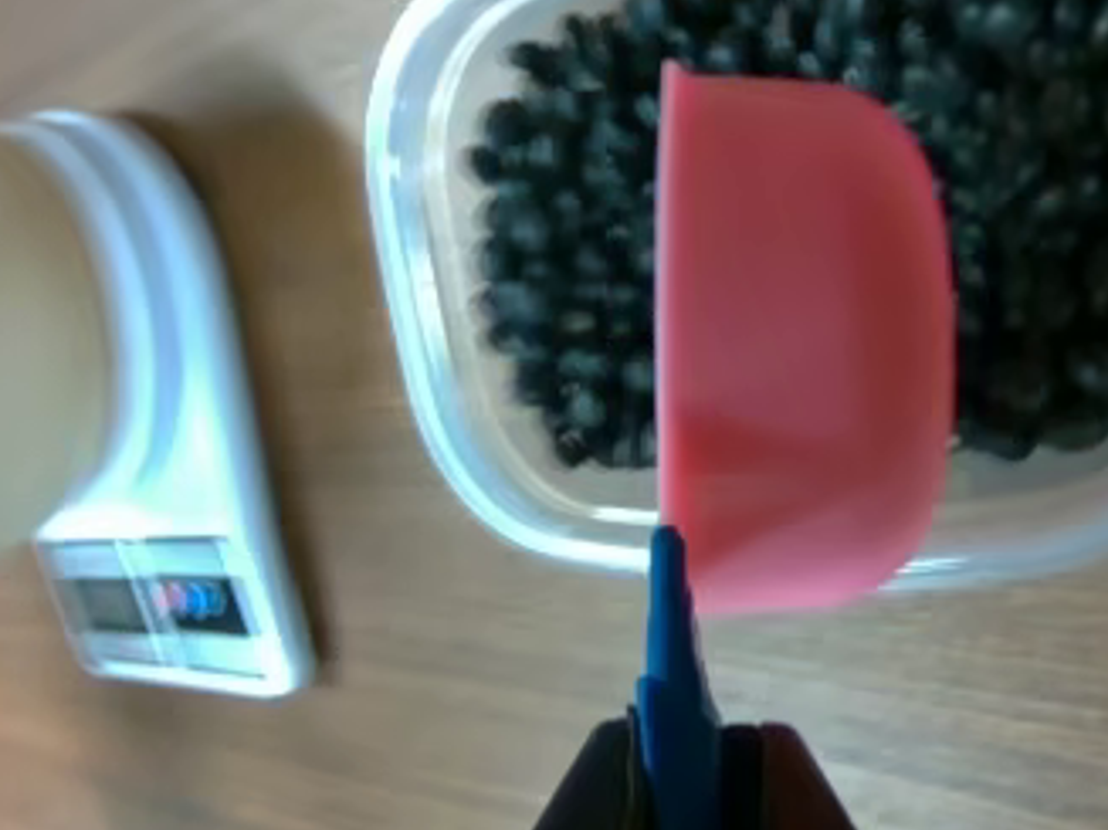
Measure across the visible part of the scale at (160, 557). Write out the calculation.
Physical span ≈ 21.6 cm
Edges: (60, 112), (193, 686)
Span in pixels = √((193 − 60)² + (686 − 112)²) = 589 px
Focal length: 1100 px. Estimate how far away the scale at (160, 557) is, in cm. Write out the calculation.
Depth = focal length × physical span / span in pixels = 1100 × 21.6 / 589 = 40.3 cm
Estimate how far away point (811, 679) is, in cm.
27.1
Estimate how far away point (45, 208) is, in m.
0.345
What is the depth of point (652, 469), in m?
0.220
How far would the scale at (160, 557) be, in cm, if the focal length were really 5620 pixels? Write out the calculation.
Depth = focal length × physical span / span in pixels = 5620 × 21.6 / 589 = 206.1 cm
